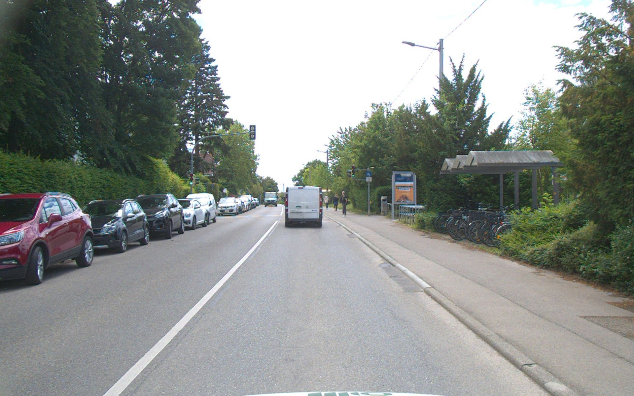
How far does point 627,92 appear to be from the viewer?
26.2ft

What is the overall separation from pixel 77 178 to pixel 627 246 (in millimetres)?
19202

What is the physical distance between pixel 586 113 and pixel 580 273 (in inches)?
112

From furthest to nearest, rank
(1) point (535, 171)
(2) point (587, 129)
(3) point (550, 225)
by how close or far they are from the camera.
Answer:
(1) point (535, 171) → (3) point (550, 225) → (2) point (587, 129)

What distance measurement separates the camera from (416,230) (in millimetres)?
22828

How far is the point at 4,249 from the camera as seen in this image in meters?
9.10

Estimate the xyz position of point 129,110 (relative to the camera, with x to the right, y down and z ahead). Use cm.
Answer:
(-1148, -479, 3178)

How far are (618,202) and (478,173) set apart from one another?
11.9 m

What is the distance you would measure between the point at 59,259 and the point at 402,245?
9324mm

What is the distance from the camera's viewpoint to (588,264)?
9432mm

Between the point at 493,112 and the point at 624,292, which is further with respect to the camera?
the point at 493,112

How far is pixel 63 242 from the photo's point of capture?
10.9 m

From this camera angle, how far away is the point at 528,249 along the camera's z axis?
12.1m

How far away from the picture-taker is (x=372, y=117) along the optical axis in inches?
1701

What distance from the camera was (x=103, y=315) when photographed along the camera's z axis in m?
6.88

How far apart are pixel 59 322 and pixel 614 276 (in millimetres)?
8483

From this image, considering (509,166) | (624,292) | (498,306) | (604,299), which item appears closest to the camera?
(498,306)

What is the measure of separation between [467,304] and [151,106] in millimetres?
23762

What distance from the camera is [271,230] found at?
2310 cm

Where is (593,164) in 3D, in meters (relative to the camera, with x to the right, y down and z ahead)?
(4.80, -0.51, 9.45)

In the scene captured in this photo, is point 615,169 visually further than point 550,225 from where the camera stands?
No

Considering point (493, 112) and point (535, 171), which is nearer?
point (535, 171)

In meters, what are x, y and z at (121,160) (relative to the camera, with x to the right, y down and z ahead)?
(-10.16, -1.64, 27.03)
